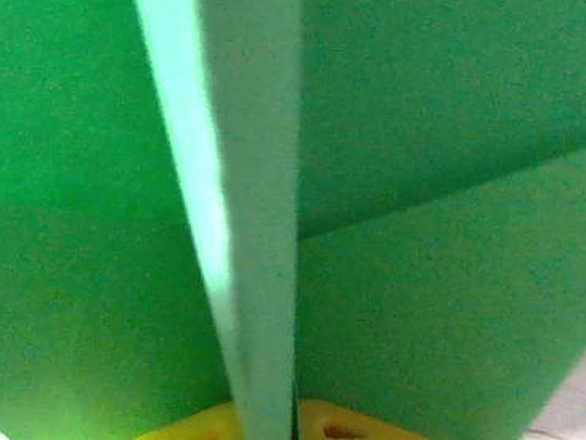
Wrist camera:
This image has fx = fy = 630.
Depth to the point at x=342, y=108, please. 0.08 m
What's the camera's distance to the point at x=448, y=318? 0.09 m
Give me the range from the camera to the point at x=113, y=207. 0.09 m
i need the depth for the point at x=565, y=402 0.10 m
